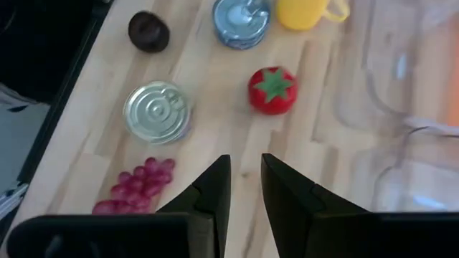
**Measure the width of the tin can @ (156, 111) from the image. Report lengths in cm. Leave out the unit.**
8

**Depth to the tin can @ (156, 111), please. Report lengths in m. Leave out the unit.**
0.30

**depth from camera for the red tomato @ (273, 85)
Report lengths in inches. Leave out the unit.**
11

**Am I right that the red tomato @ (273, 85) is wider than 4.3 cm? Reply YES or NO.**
YES

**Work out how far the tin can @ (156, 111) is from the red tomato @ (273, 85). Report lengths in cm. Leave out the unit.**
15

